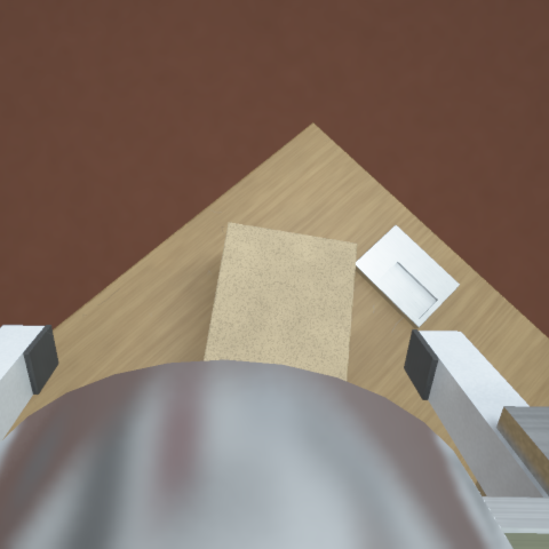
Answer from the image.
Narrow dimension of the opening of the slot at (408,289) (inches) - 1.1 inches
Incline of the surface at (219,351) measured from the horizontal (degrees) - 0 degrees
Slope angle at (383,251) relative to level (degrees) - 0 degrees
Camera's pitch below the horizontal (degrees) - 72 degrees
